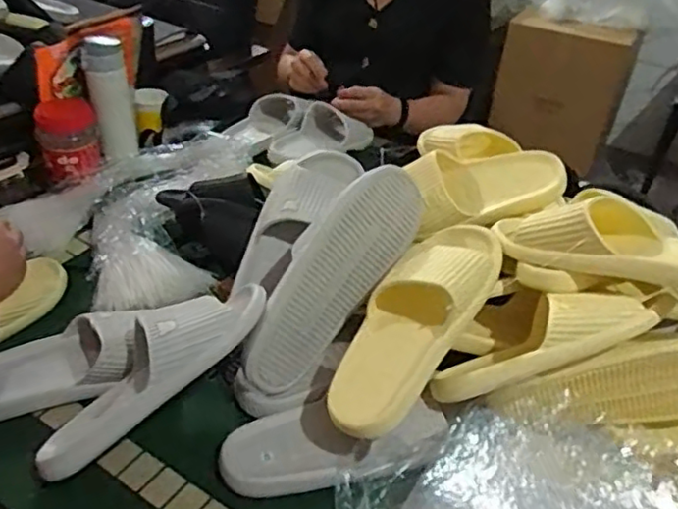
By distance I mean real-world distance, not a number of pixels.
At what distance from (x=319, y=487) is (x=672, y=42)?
225.4 centimetres

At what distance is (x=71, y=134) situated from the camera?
0.948 meters

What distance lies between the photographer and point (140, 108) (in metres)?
1.088

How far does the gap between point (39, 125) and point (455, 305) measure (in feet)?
2.220

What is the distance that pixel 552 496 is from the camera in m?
0.583

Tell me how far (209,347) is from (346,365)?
13.6cm

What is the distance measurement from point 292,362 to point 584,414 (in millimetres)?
299

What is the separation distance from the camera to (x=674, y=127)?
2.129m

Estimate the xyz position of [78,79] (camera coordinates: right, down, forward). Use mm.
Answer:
(-395, -266, 960)

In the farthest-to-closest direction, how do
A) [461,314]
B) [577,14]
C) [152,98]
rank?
1. [577,14]
2. [152,98]
3. [461,314]

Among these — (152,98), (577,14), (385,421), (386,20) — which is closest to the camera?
(385,421)

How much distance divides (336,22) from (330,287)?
0.870 metres

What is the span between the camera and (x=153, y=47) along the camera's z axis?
1179mm

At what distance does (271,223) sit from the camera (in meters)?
0.766

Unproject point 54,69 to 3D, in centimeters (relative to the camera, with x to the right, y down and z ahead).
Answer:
(-42.5, -27.6, 94.2)

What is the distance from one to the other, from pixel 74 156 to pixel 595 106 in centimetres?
183.2

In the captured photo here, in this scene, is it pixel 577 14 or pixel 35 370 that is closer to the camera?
pixel 35 370

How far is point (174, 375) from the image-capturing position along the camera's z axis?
0.599 metres

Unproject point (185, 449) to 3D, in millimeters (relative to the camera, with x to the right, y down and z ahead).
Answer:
(-153, 194, 632)

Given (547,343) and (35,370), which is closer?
(547,343)

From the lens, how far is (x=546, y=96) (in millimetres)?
2249

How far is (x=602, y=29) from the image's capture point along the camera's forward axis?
84.80 inches

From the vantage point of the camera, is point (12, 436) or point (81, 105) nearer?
point (12, 436)
